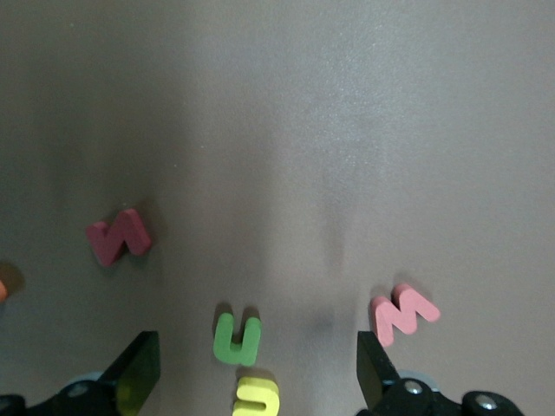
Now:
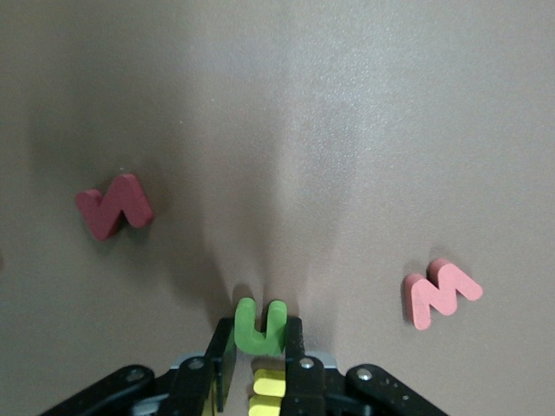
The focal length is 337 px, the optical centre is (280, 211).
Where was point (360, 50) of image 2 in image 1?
[330, 104]
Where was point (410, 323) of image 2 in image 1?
[377, 340]
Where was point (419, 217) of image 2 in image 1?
[383, 247]
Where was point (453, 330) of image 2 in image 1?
[416, 346]
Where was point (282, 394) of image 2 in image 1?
[263, 400]
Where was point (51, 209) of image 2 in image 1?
[65, 237]
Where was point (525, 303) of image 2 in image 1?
[481, 324]
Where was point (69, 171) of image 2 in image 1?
[80, 205]
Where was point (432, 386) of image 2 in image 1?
hidden
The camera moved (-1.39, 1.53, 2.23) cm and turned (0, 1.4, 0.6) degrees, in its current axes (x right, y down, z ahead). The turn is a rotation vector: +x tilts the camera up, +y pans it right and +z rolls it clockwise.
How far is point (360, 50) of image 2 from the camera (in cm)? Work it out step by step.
Same point in image 1: (330, 104)
Lens distortion: small
With the camera's turn undone = (330, 104) rotated by (0, -1.4, -0.6) degrees = (320, 104)
Shift in y = 104 - 50 = 54 px
Pixels from centre = 104 - 211 = -107 px
Depth = (focal length * move down - pixels from centre * move ahead) / shift = (337 * 1.53 - (-107) * 2.23) / 54 = (515.61 - (-238.61)) / 54 = 754.22 / 54 = 14.0 cm
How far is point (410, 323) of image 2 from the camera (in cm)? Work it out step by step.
Same point in image 1: (377, 340)
Lens distortion: small
With the camera's turn undone = (377, 340) rotated by (0, -1.4, -0.6) degrees = (369, 338)
Shift in x = 369 - 410 = -41 px
Pixels from centre = 369 - 280 = 89 px
Depth = (focal length * move right - pixels from centre * move ahead) / shift = (337 * (-1.39) - 89 * 2.23) / (-41) = (-468.43 - 198.47) / (-41) = -666.9 / (-41) = 16.3 cm
